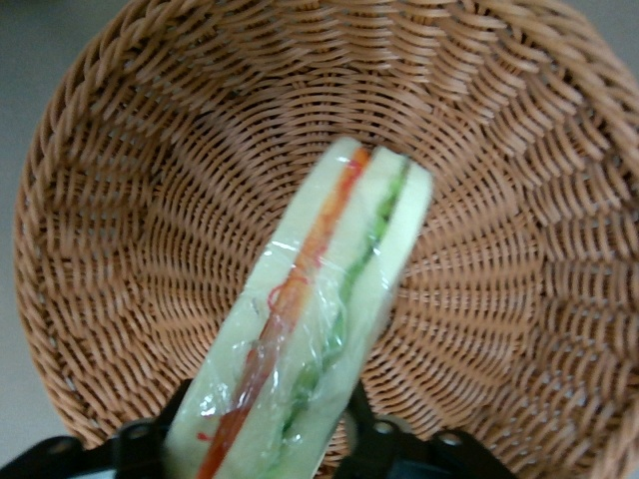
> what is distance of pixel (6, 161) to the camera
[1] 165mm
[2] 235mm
2
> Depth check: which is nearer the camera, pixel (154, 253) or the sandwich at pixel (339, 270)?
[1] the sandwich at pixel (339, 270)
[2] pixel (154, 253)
1
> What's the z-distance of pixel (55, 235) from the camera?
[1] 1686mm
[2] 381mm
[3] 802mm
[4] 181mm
4
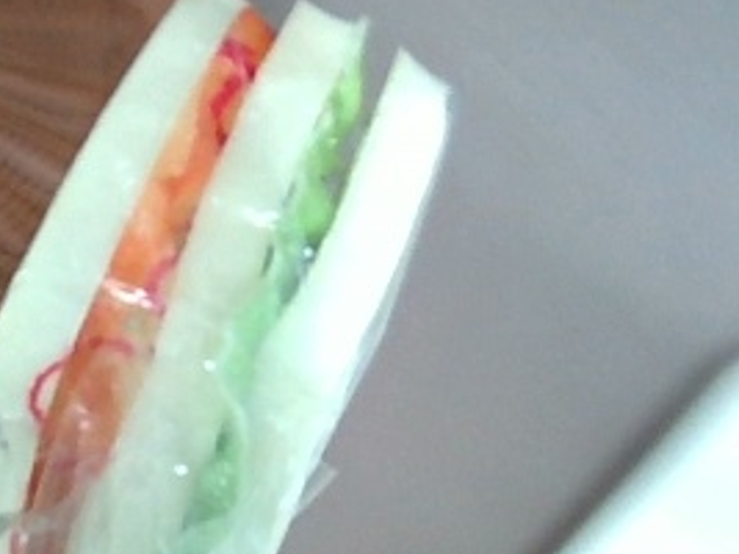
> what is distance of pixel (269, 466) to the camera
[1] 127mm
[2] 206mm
1
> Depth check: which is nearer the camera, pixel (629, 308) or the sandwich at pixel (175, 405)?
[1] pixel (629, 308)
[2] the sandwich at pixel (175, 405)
2
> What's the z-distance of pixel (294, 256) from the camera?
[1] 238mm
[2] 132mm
2
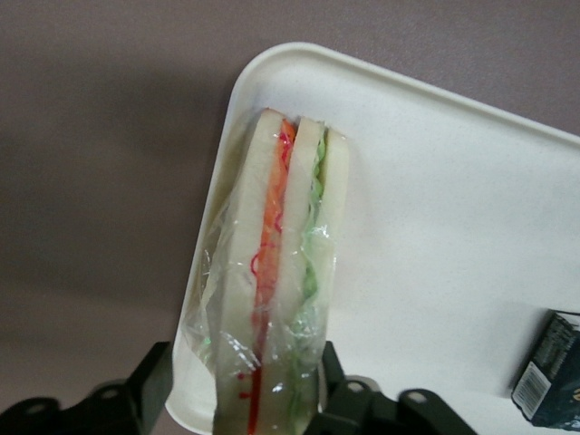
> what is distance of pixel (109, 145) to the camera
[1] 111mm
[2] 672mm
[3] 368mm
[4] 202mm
4
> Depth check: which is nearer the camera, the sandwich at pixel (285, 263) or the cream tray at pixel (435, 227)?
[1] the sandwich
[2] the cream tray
1
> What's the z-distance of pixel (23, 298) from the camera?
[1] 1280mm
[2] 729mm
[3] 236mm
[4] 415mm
3
